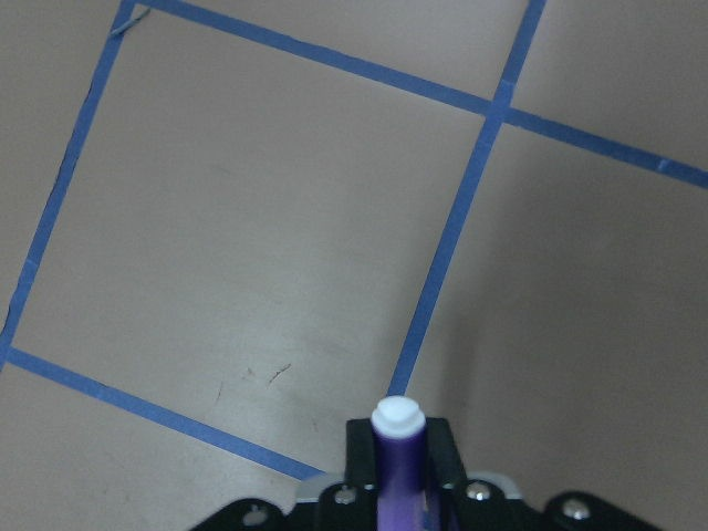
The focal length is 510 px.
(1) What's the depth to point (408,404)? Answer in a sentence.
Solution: The camera is separated from point (408,404) by 152 mm.
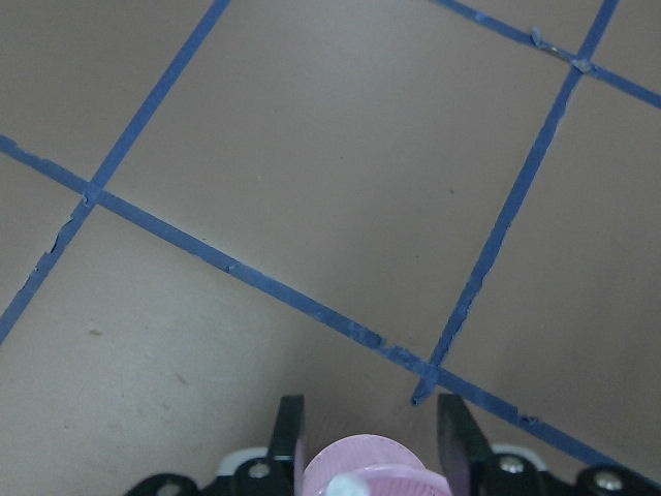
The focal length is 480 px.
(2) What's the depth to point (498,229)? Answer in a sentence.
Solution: The camera is separated from point (498,229) by 310 mm.
